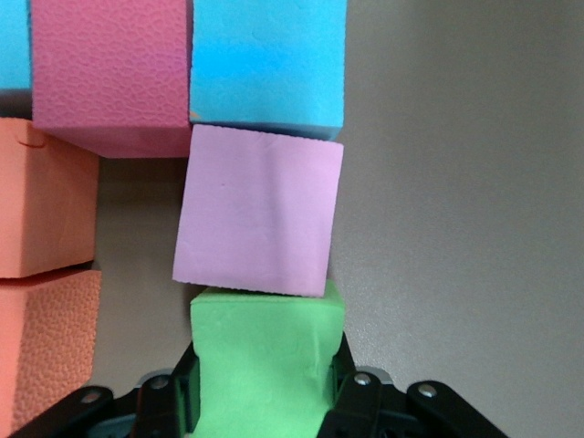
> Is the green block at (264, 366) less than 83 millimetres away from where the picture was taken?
no
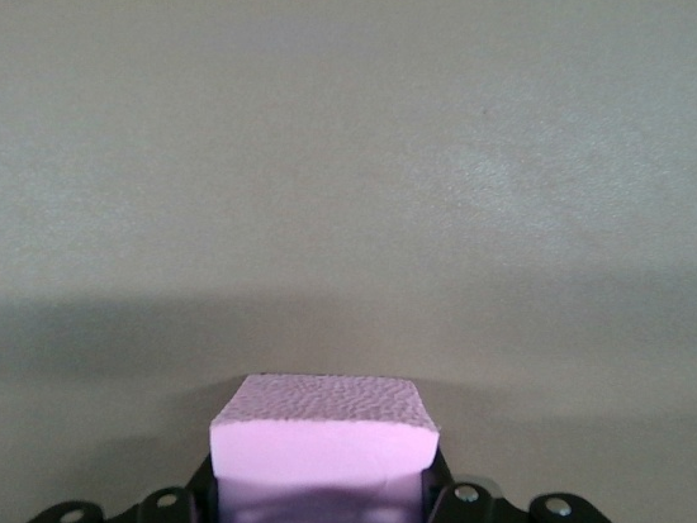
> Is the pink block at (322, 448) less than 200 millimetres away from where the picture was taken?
yes
